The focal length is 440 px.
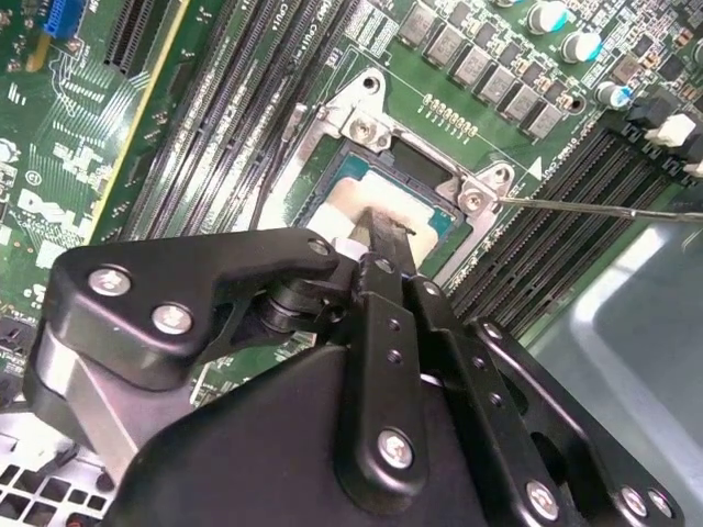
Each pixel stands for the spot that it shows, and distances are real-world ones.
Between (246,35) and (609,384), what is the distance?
6.67 inches

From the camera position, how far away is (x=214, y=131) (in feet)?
0.472

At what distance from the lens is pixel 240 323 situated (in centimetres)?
10.5

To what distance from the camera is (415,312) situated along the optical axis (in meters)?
0.117

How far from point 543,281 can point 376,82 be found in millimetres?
103

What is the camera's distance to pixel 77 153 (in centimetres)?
14.8

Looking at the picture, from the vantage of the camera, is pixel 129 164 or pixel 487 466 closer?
pixel 487 466

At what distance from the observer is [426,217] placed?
156 millimetres

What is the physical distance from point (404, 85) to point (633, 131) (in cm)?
7.4

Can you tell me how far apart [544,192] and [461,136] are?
0.038 m

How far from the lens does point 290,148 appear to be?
149mm

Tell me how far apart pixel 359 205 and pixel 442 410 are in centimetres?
8.4

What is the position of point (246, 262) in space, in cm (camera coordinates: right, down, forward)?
(-2.2, 0.0, 9.2)

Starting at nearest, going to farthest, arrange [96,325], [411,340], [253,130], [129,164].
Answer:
[96,325] → [411,340] → [129,164] → [253,130]

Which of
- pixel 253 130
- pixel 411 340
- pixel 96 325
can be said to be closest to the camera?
pixel 96 325

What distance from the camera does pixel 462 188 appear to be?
15.2cm

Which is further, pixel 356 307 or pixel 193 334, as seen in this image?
pixel 356 307

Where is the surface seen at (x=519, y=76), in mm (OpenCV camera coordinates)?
(55, -60, 140)

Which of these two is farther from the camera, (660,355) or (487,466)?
(660,355)

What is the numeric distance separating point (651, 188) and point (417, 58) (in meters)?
0.098

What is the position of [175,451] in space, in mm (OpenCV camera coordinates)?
(-22, 24, 54)

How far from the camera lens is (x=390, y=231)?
147 mm

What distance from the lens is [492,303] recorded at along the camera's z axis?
0.180 meters
